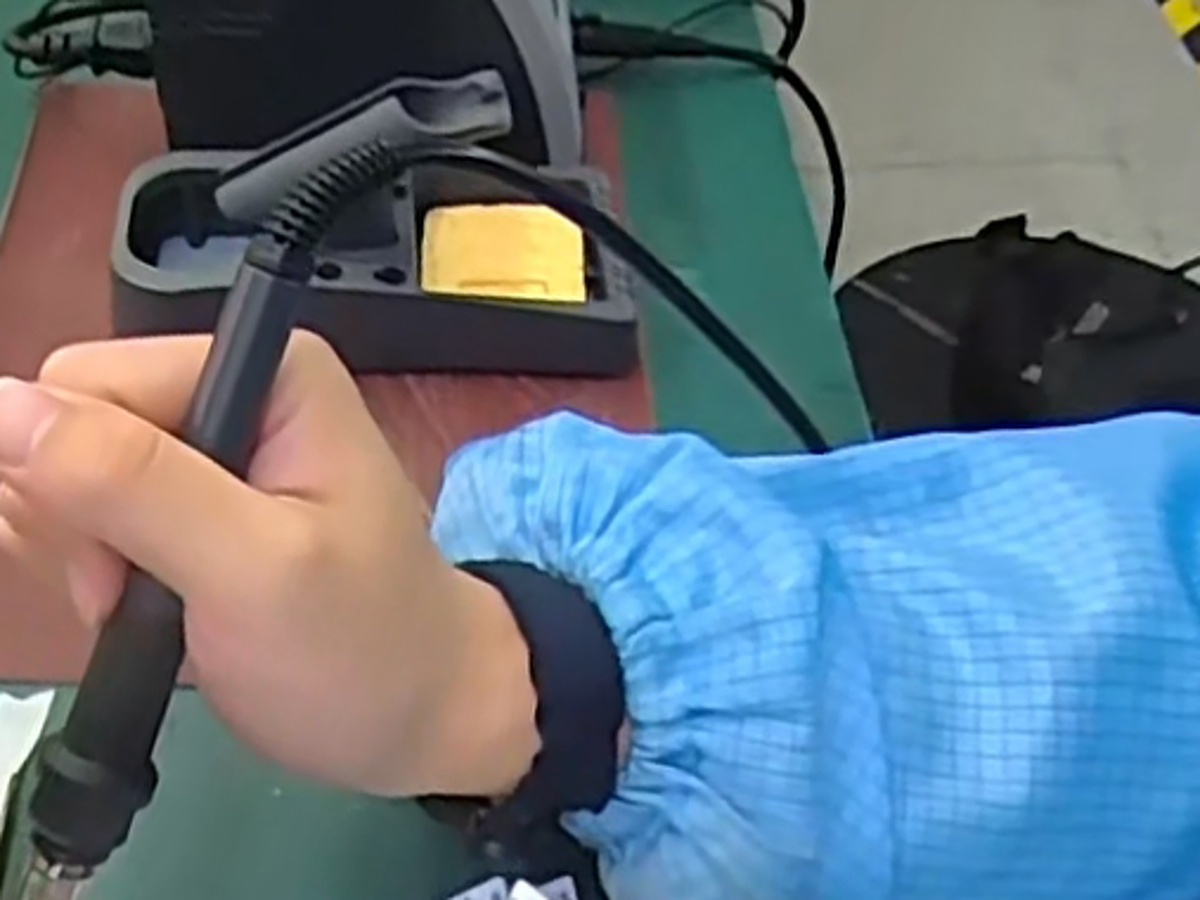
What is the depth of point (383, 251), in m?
0.414
